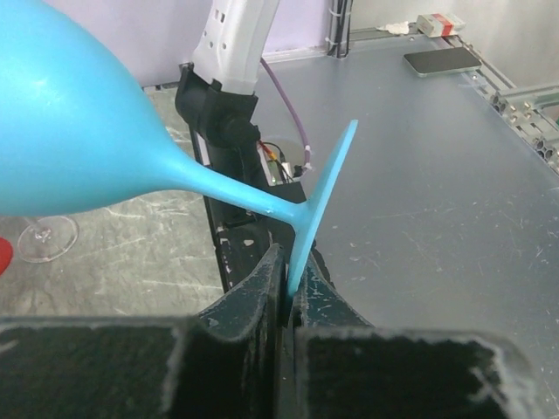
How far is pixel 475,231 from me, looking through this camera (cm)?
46.6 cm
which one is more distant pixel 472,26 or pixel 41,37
Pixel 472,26
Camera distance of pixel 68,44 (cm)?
11.8 cm
